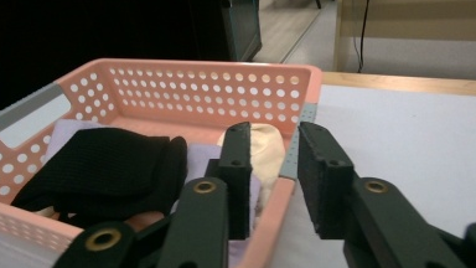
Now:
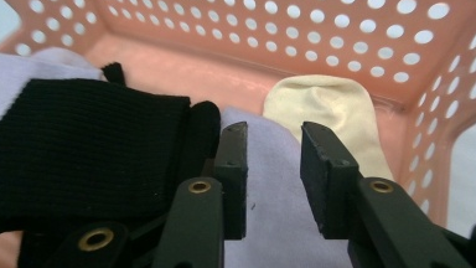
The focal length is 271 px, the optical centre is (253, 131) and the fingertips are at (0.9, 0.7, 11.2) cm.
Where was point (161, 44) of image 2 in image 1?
[154, 119]
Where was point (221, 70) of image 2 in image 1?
[191, 129]
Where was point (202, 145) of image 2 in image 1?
[175, 168]
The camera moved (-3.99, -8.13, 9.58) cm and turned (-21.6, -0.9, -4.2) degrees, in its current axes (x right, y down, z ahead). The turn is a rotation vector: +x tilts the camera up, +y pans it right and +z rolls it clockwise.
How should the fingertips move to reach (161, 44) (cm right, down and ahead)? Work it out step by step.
Same point in image 1: (154, 119)
Lens distortion: small
Without the rotation = (154, 119) rotated by (21.6, 0.9, 4.2) degrees = (154, 2)
Parallax in y = 2 - 44 = -42 px
Pixels from centre = 2 - 131 = -129 px
Depth = (focal length * move down - pixels from centre * move ahead) / parallax = (271 * (-8.13) - (-129) * 9.58) / (-42) = (-2203.23 - (-1235.82)) / (-42) = -967.41 / (-42) = 23.0 cm
Right of the camera = (x - centre x) * depth / focal length = (161 - 253) * 23.0 / 271 = -7.8 cm
Down from the camera = (y - centre y) * depth / focal length = (44 - 131) * 23.0 / 271 = -7.4 cm
From the fingertips = (right, down, depth) - fingertips = (-7.8, -7.4, 23.0) - (0.9, 0.7, 11.2) = (-8.7, -8.1, 11.8) cm
Between the fingers? no
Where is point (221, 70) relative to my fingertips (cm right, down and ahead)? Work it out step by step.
Same point in image 1: (191, 129)
Lens distortion: small
Without the rotation = (191, 129) rotated by (21.6, 0.9, 4.2) degrees = (195, 17)
Parallax in y = 17 - 70 = -53 px
Pixels from centre = 17 - 131 = -114 px
Depth = (focal length * move down - pixels from centre * move ahead) / parallax = (271 * (-8.13) - (-114) * 9.58) / (-53) = (-2203.23 - (-1092.12)) / (-53) = -1111.11 / (-53) = 21.0 cm
Right of the camera = (x - centre x) * depth / focal length = (221 - 253) * 21.0 / 271 = -2.5 cm
Down from the camera = (y - centre y) * depth / focal length = (70 - 131) * 21.0 / 271 = -4.7 cm
From the fingertips = (right, down, depth) - fingertips = (-2.5, -4.7, 21.0) - (0.9, 0.7, 11.2) = (-3.4, -5.4, 9.8) cm
Between the fingers? no
